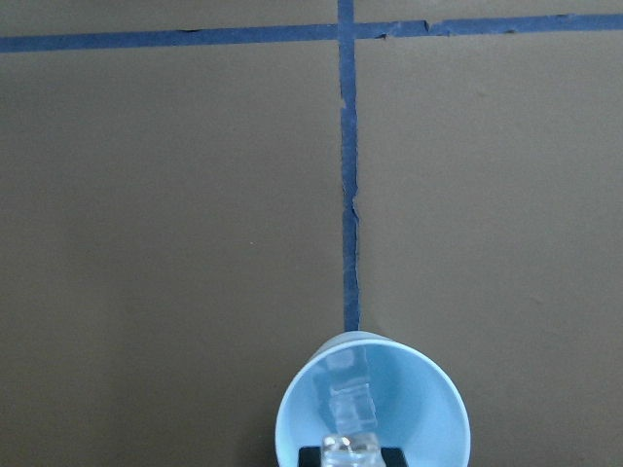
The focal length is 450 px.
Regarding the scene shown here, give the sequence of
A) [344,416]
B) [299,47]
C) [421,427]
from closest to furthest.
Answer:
[421,427] < [344,416] < [299,47]

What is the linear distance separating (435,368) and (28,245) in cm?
24.2

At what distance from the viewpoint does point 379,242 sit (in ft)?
0.86

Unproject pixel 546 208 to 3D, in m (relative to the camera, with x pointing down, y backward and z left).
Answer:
(-0.014, -0.261, -0.136)

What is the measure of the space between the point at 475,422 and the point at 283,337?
0.12m

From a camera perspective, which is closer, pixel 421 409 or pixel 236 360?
pixel 421 409

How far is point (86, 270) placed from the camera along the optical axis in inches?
10.54

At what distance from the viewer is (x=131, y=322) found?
10.45 inches

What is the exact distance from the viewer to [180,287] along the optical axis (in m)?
0.27

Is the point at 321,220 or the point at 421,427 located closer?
the point at 421,427

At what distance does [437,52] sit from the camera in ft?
0.88

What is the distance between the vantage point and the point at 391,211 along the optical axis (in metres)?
0.26

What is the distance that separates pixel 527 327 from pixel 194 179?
21.2cm

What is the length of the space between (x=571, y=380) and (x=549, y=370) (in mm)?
14

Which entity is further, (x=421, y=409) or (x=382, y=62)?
(x=382, y=62)

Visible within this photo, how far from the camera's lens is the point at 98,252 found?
0.880 feet

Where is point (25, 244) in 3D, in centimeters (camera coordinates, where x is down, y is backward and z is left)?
(0.8, -27.0, 17.2)

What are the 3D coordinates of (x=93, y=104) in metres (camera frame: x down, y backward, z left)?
(-0.077, -0.272, 0.132)

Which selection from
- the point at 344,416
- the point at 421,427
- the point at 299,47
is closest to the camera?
the point at 421,427

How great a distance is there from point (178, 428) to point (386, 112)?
22.2 cm

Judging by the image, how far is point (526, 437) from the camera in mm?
255

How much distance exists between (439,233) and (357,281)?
55 millimetres

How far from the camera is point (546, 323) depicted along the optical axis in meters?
0.26
